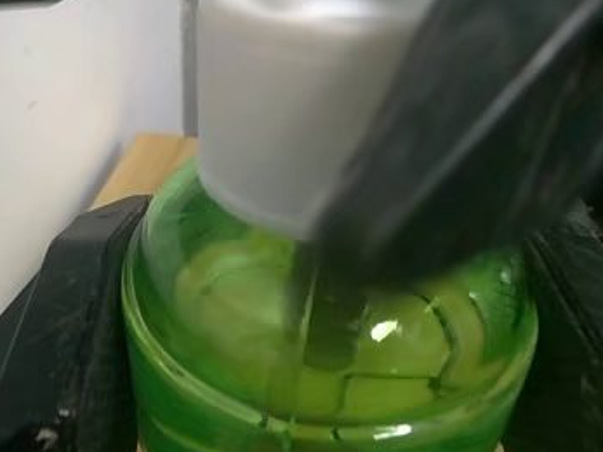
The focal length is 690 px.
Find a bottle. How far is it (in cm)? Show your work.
Position in the image: (327, 390)
Edges: (127, 337), (498, 440)
Apparent size = √((498 − 127)² + (440 − 337)²) = 385 px
Real size ≈ 3.7 cm
Distance = focal length × real size ÷ apparent size = 690 × 3.7 ÷ 385 = 6.6 cm
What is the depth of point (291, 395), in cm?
6.1
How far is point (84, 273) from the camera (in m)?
0.070
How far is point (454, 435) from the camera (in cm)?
6.3
